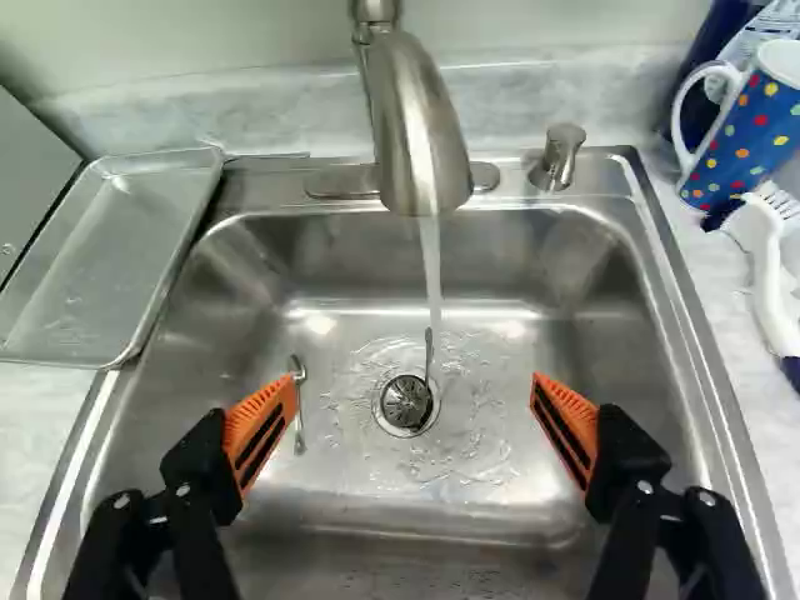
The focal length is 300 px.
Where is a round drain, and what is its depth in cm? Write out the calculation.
Pixel: (406, 406)
Endpoints: (389, 433), (423, 382)
Size in the image = sqrt((423 - 389)^2 + (433 - 382)^2) = 61 px
Actual size ≈ 9.7 cm
Depth = focal length * actual size / size in the image = 300 * 9.7 / 61 = 47.7 cm
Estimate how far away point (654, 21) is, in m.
0.319
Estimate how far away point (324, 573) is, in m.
0.358
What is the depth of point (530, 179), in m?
0.392
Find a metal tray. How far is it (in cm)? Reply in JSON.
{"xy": [81, 299], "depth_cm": 36.1}
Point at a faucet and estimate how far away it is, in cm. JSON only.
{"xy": [420, 149], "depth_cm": 14.7}
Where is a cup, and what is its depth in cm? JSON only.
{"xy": [723, 169], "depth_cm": 30.3}
